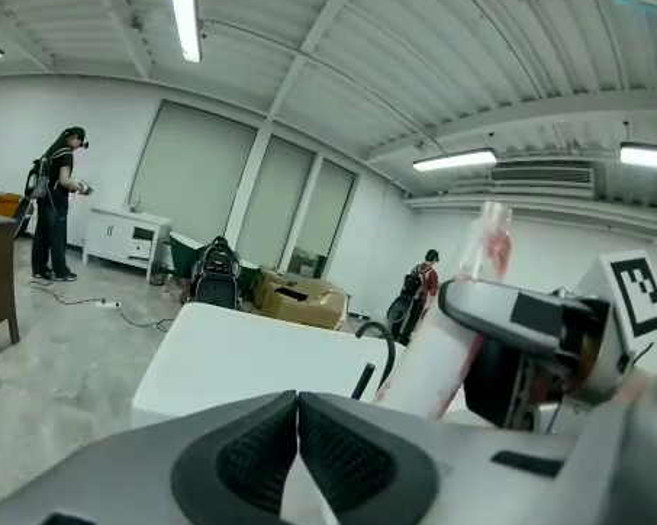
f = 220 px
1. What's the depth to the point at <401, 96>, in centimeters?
226.9
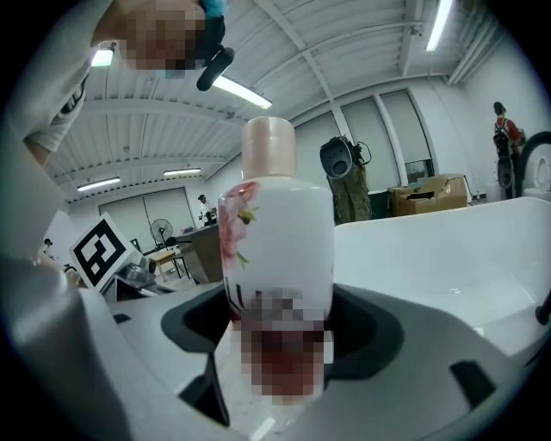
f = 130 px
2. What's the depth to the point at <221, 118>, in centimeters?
221.3
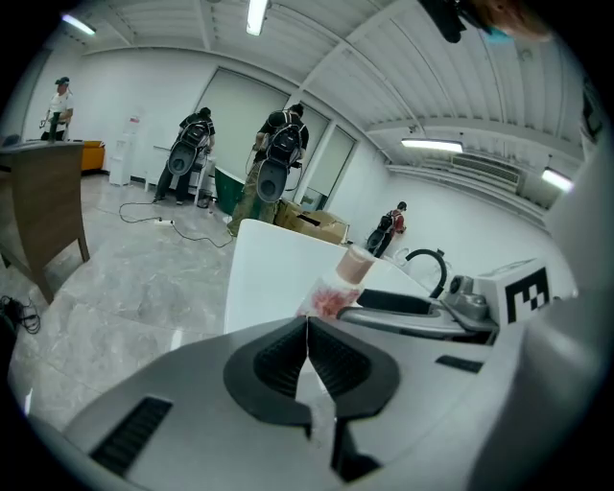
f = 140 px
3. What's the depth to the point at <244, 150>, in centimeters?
259.1
